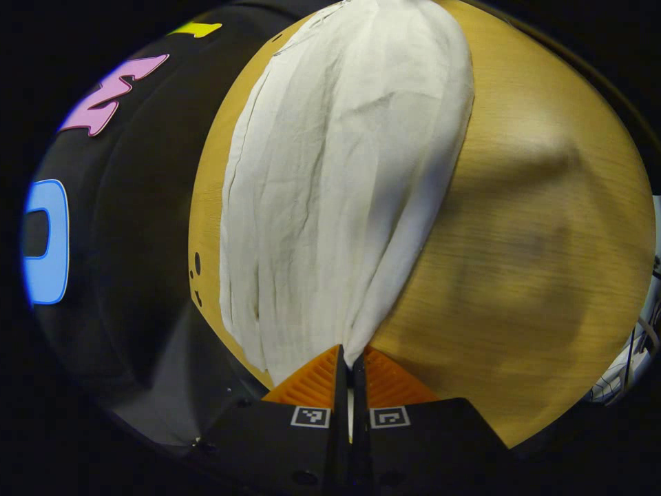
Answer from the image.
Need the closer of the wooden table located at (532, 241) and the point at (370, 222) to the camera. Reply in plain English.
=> The wooden table located at (532, 241) is closer.
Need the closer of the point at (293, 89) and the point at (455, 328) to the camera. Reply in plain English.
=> The point at (455, 328) is closer.
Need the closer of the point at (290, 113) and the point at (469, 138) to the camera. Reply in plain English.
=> The point at (469, 138) is closer.
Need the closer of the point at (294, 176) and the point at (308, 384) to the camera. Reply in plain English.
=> The point at (308, 384) is closer.
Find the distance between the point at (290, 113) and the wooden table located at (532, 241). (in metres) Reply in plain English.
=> approx 0.21 m
